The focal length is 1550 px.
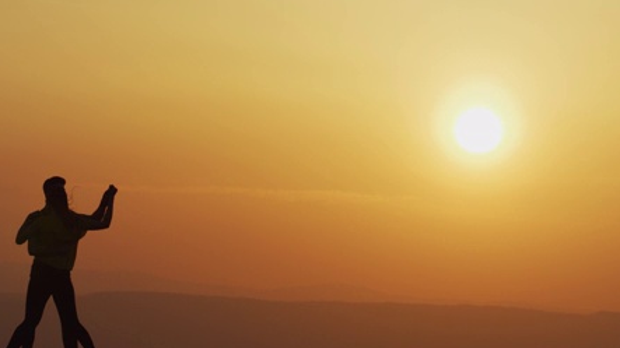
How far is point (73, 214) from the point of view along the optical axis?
79.3ft

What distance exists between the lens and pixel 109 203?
24340 millimetres

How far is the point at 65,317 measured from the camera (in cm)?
2446

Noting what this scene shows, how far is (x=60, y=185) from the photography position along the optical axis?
24258 mm

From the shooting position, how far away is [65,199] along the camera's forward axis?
24.3 meters

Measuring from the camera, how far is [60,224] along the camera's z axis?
24.1 m

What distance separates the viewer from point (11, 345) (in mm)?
24066

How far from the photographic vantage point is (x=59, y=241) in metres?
24.1

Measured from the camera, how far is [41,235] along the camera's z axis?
24120 millimetres

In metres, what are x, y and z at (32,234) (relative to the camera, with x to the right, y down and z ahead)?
(-4.33, 0.94, 24.15)
